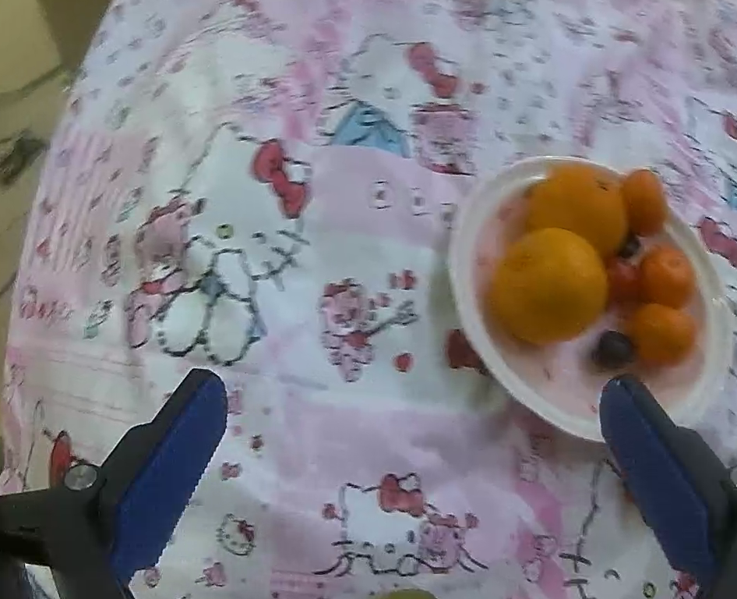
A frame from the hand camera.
1. Please verify whether the lens is less than 40 cm from pixel (x=267, y=351).
Options: No | Yes
Yes
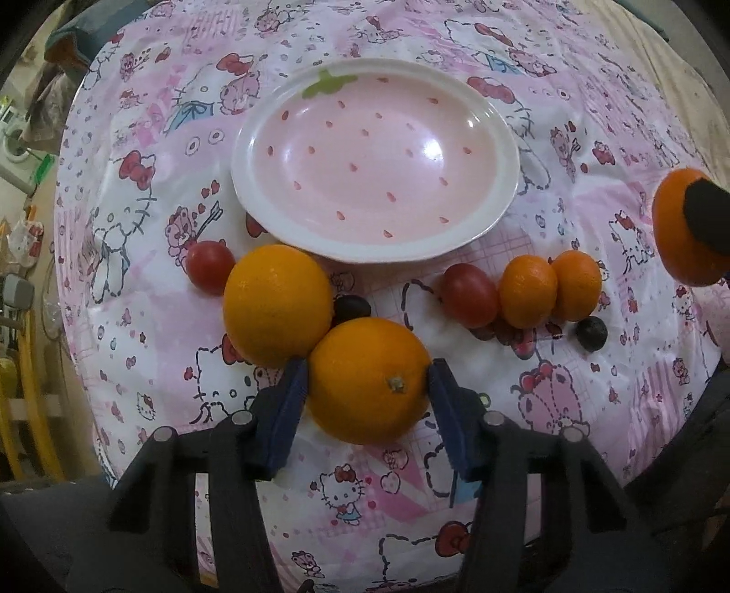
2. Please verify whether the lens is less than 27 cm from pixel (x=593, y=386).
Options: No | Yes
Yes
